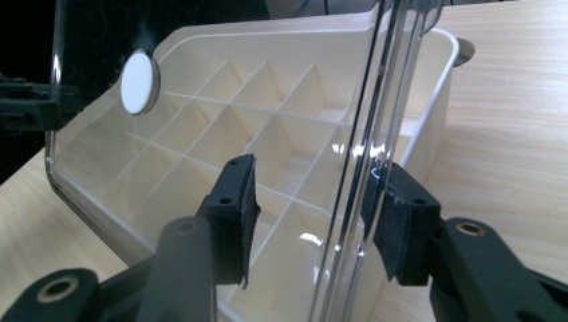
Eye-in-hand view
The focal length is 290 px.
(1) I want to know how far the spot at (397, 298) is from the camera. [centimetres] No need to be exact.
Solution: Approximately 16 centimetres
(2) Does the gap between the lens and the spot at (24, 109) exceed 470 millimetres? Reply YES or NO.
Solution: NO
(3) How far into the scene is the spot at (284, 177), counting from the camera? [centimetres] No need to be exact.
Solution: Approximately 25 centimetres
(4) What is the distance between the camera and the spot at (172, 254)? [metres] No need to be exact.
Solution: Approximately 0.06 metres
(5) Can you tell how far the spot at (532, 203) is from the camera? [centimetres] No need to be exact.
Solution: Approximately 17 centimetres
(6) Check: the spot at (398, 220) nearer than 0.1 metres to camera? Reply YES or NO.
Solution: YES
